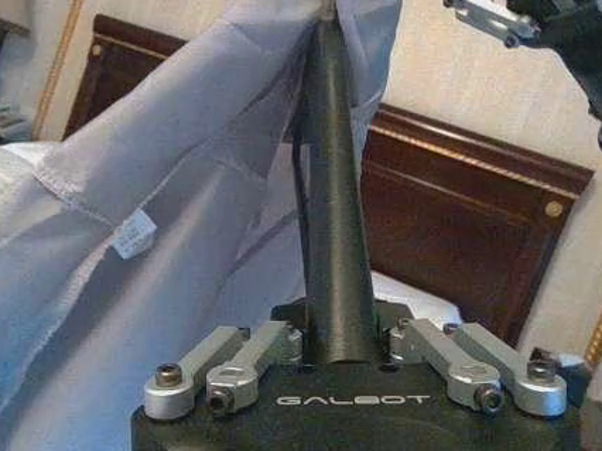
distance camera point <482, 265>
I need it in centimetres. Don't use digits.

One hundred seventy-four centimetres

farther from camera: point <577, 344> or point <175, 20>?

Point <175, 20>

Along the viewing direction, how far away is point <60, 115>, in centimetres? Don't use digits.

Two hundred thirty-nine centimetres

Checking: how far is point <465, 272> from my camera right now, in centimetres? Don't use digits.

One hundred seventy-six centimetres

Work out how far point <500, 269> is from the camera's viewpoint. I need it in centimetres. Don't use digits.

One hundred seventy-two centimetres

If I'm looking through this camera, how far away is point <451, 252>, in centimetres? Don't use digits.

One hundred seventy-seven centimetres

